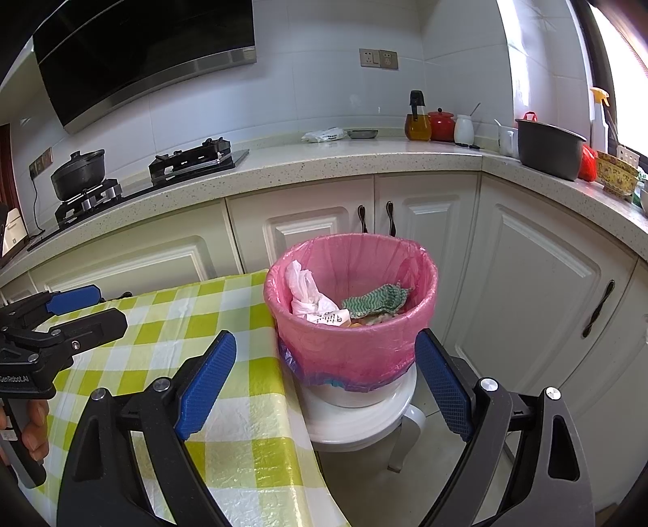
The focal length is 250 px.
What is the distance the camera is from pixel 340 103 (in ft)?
2.81

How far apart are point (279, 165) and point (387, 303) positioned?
0.29 metres

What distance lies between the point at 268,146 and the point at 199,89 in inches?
15.52

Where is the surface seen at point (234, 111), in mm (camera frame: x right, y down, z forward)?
(-354, -606, 785)

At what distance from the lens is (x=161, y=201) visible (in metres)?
0.37

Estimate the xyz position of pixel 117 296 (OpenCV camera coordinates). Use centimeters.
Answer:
(-52.6, 7.2, 46.5)

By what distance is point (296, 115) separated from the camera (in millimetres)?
852

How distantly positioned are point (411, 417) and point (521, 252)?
1.389 ft

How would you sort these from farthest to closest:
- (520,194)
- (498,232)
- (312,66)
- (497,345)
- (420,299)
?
1. (312,66)
2. (497,345)
3. (498,232)
4. (520,194)
5. (420,299)

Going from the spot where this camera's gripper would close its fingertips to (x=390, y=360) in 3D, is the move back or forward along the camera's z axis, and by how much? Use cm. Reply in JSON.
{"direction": "forward", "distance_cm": 14.6}

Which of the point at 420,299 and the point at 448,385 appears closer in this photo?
the point at 448,385

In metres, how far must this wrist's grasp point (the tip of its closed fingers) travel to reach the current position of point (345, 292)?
0.36

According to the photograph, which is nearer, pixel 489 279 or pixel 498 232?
pixel 498 232

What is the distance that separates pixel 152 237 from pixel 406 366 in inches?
20.38

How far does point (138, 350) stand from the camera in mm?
314

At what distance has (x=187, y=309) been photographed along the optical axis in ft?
1.32

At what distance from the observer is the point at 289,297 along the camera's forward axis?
1.269 ft

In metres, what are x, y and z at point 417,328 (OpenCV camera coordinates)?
(0.108, 0.071, 0.274)

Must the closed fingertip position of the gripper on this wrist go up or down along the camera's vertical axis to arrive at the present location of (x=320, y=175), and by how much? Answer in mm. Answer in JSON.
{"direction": "up", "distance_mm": 200}

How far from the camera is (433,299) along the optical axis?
277 mm

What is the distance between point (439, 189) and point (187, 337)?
0.59 m

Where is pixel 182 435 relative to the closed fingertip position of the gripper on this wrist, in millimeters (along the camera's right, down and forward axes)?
(-49, 19, -70)

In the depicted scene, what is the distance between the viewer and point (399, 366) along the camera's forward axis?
0.964 feet

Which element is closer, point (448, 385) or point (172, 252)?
point (448, 385)

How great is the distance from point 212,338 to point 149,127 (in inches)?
37.22

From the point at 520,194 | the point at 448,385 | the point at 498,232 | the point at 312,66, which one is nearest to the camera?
the point at 448,385

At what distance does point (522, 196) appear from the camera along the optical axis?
39.7cm
